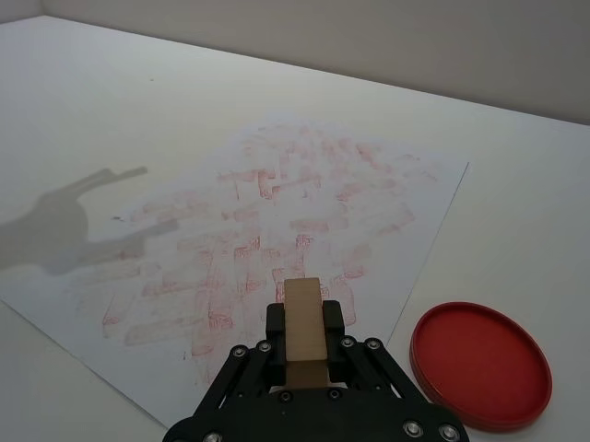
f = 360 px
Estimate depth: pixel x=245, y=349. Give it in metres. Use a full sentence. Looking through the camera, pixel x=245, y=349 is about 0.143 metres away.
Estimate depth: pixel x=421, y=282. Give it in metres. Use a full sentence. Looking through the camera, pixel x=421, y=282 is about 0.213 metres away.
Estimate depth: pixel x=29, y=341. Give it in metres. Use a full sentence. Looking through the camera, pixel x=29, y=341 is about 0.183 metres away.
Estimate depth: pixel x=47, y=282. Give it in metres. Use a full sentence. Looking through the camera, pixel x=47, y=282 is about 0.213 metres away.
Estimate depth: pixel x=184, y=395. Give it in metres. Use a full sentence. Looking through the camera, pixel x=184, y=395 is about 0.161 metres away.
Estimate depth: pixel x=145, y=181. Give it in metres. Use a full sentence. Looking through the camera, pixel x=145, y=181 is about 0.289 metres away.
